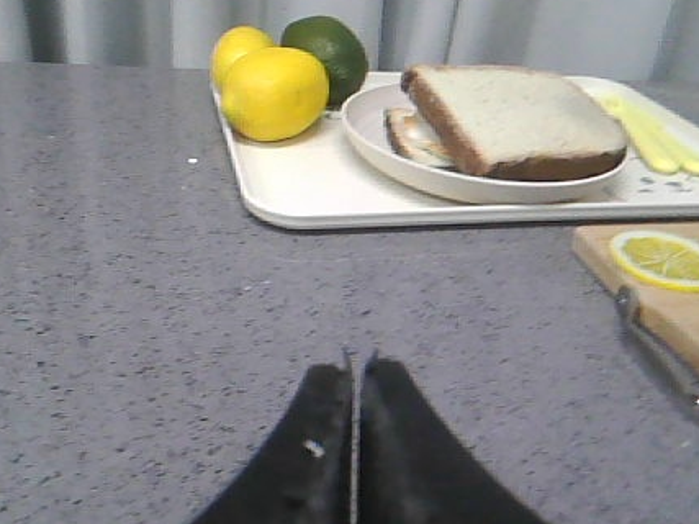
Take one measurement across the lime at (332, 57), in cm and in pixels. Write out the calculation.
True span ≈ 6.8 cm
Endpoints: (302, 18), (356, 89)
Span in pixels = √((356 − 302)² + (89 − 18)²) = 89 px
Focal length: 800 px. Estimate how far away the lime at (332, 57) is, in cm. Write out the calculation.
Distance from the camera = focal length × true span / span in pixels = 800 × 6.8 / 89 = 61.1 cm
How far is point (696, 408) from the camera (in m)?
0.34
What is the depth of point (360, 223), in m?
0.46
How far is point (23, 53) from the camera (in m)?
0.68
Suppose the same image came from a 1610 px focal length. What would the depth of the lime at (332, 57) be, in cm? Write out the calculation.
Distance from the camera = focal length × true span / span in pixels = 1610 × 6.8 / 89 = 123.0 cm
